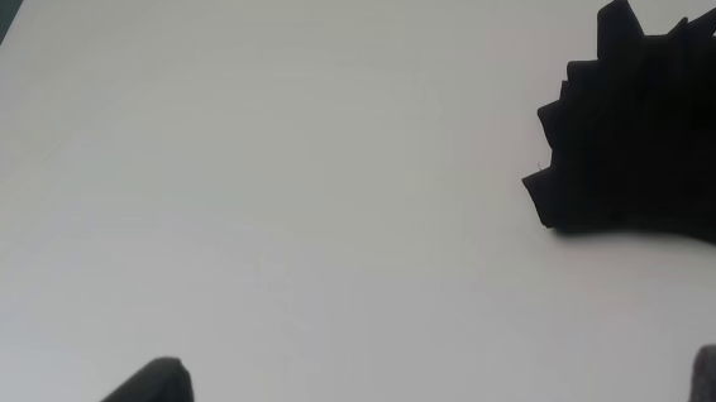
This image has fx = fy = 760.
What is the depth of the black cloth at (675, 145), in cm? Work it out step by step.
True span ≈ 13.0 cm
Edges: (665, 231), (690, 21)
Span in the image = √((690 − 665)² + (231 − 21)²) = 211 px
Depth = focal length × true span / span in the image = 760 × 13.0 / 211 = 46.8 cm
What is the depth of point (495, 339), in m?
0.42
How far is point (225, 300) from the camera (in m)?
0.42
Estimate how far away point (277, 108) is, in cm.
52.1
